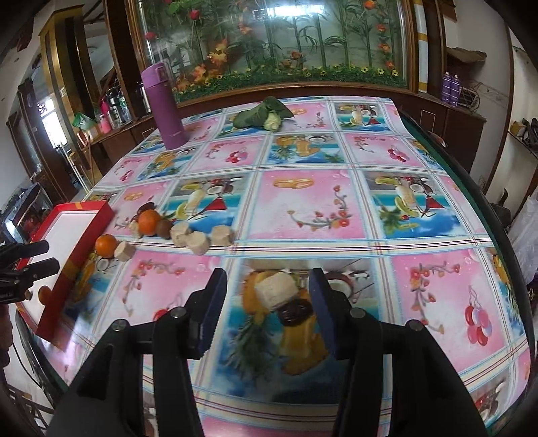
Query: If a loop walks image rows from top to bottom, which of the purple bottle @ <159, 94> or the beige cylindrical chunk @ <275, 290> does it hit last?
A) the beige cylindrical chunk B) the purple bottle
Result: A
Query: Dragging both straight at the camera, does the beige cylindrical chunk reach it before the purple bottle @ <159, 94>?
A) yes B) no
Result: A
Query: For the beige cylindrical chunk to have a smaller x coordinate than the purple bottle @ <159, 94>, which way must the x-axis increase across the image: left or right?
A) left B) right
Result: A
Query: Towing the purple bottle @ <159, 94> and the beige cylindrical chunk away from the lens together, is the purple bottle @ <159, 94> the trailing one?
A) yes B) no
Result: B
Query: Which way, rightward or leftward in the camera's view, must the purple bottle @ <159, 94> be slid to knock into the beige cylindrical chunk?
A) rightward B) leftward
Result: A
